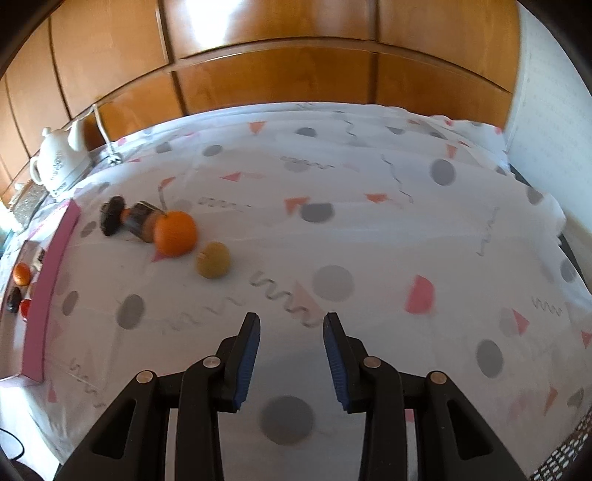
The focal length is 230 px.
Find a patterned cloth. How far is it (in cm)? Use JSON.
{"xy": [397, 221], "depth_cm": 19.2}
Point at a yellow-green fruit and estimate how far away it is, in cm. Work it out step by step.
Position in the image: (214, 256)
Endpoints: (213, 242), (213, 278)
Apparent size = 278 - 242 = 36 px
Actual size: about 2.7 cm
Distance from the camera = focal length * actual size / apparent size = 230 * 2.7 / 36 = 17.2 cm
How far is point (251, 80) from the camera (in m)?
0.329
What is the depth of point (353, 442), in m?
0.092
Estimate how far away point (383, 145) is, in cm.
26.4
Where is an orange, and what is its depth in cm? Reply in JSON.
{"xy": [175, 229], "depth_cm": 16.8}
